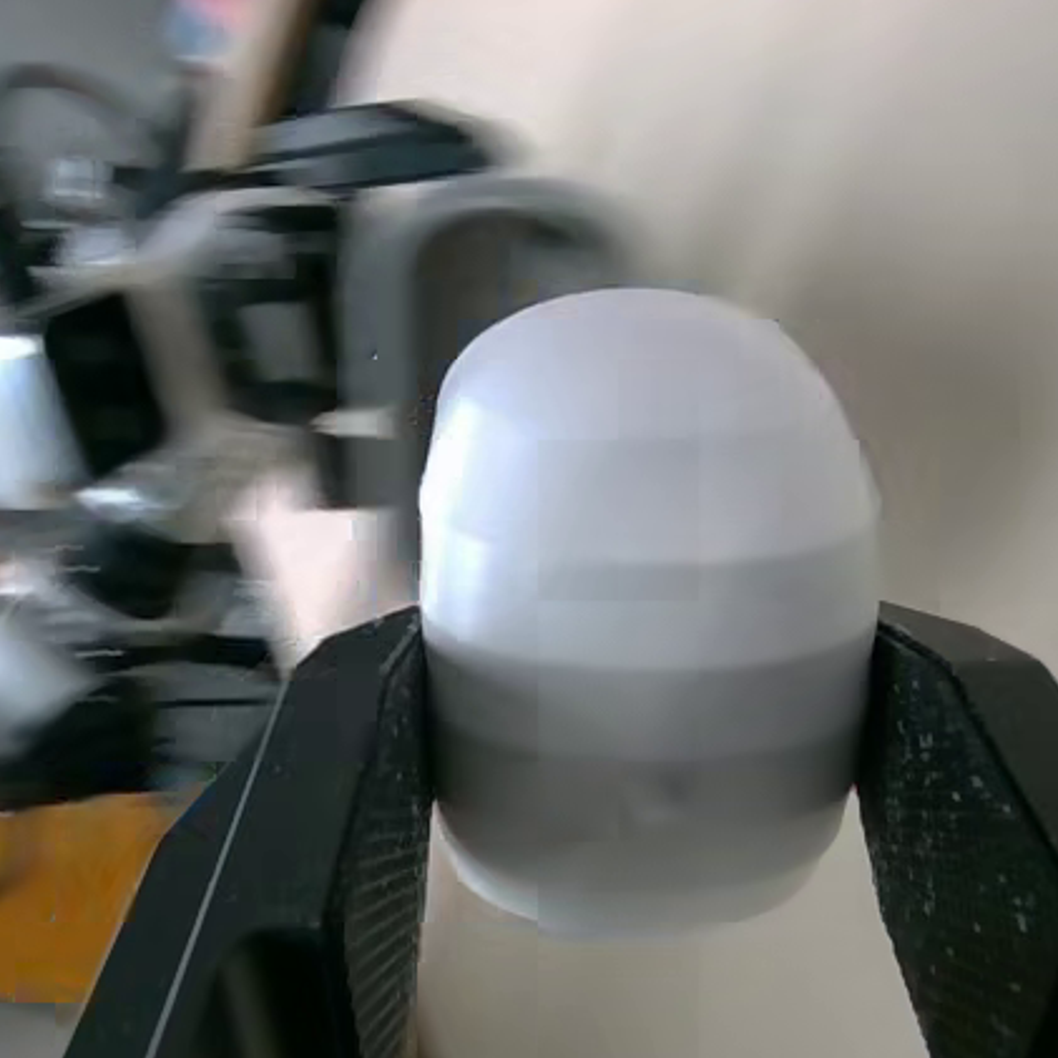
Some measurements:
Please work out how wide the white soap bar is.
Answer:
Approx. 40 mm.
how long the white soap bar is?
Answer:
Approx. 60 mm.
